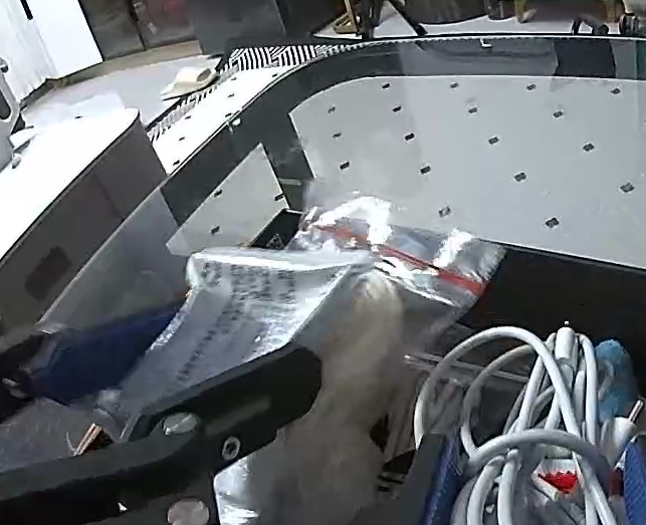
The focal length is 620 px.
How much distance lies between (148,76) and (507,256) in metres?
2.58

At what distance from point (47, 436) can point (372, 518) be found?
278 millimetres

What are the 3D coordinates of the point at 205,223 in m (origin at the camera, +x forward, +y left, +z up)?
(0.446, 0.087, 0.028)

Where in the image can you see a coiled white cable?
(563,512)

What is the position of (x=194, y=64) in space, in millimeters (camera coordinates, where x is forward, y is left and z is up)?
(2343, 552, 765)

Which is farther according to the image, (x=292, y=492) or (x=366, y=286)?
(x=366, y=286)

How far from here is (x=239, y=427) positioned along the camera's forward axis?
0.13 m

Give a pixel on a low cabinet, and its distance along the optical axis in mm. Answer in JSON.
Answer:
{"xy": [40, 231], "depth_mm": 820}

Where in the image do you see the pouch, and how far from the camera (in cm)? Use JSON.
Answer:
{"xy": [261, 311], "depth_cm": 17.2}

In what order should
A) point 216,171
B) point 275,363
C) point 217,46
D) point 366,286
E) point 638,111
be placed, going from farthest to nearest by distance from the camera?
1. point 217,46
2. point 216,171
3. point 638,111
4. point 366,286
5. point 275,363

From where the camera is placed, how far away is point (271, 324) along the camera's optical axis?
0.549ft

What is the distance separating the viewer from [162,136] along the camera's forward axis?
186.3 centimetres

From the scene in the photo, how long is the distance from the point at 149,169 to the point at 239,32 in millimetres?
1370

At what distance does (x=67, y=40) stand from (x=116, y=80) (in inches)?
21.64

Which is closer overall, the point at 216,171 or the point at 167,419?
the point at 167,419

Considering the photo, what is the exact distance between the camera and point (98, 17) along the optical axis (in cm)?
269.7

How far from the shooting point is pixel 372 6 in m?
2.06

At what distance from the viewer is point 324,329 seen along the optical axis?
0.16 metres

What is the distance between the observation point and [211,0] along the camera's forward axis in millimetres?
2138

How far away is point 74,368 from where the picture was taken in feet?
0.50
